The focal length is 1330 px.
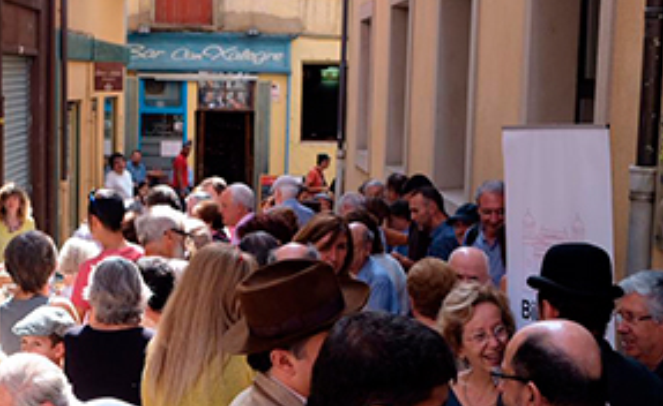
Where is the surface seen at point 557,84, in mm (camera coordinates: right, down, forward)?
(1538, -804, 9241)

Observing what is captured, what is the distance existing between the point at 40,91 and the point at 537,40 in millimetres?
9731

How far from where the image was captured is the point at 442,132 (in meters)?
13.3

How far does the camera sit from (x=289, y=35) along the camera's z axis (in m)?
34.8

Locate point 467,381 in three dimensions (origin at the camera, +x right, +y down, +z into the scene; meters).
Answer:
(0.51, 0.68, 5.03)

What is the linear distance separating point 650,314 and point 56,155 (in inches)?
565

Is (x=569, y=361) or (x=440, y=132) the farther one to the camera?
(x=440, y=132)

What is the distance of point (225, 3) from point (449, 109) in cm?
2251

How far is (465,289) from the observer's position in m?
5.26

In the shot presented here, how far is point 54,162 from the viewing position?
18.2 metres

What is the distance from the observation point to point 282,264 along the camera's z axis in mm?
3990

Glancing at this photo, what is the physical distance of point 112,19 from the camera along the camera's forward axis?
26964 mm

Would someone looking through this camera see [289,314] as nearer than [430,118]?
Yes

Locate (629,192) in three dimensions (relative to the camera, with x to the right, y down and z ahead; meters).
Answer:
(1.47, -0.05, 6.66)

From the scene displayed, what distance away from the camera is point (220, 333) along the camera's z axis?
183 inches

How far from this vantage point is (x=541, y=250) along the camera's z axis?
660 centimetres

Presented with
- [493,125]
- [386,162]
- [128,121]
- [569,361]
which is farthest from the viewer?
[128,121]

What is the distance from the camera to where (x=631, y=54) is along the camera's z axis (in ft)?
23.6

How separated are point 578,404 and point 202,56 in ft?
106

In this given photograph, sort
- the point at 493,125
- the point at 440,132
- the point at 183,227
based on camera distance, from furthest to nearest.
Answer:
the point at 440,132 → the point at 493,125 → the point at 183,227

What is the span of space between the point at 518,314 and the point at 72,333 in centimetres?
251

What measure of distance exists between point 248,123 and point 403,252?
24.7 meters

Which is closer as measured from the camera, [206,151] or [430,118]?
[430,118]
